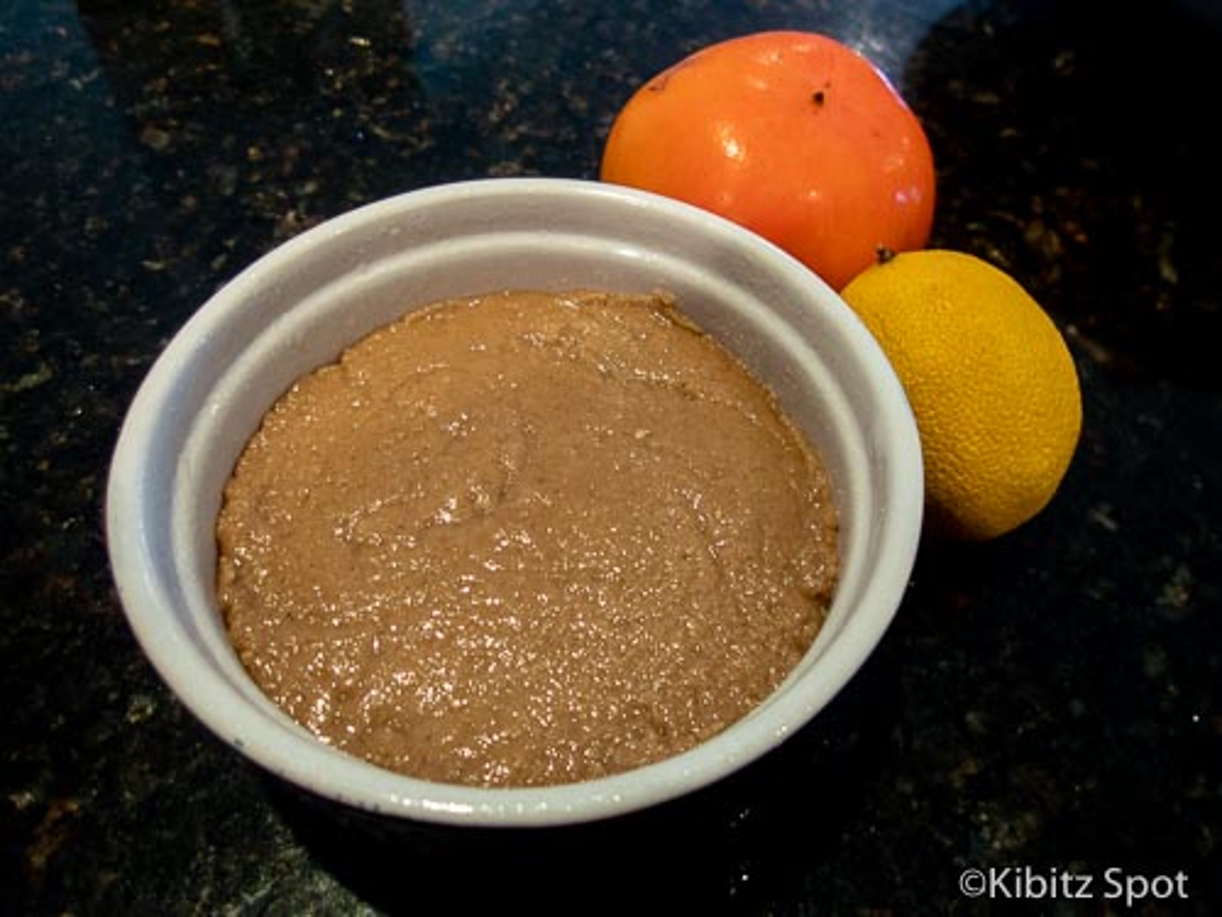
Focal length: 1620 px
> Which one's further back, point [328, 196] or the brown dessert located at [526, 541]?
point [328, 196]
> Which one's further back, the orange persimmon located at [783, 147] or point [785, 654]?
the orange persimmon located at [783, 147]
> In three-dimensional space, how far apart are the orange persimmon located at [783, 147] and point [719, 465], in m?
About 0.079 m, straight-line.
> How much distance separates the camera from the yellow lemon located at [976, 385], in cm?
I'd say 32.5 cm.
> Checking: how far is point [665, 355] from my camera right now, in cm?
About 34.9 cm.
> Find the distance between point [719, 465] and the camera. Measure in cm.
It's 32.7 cm away.
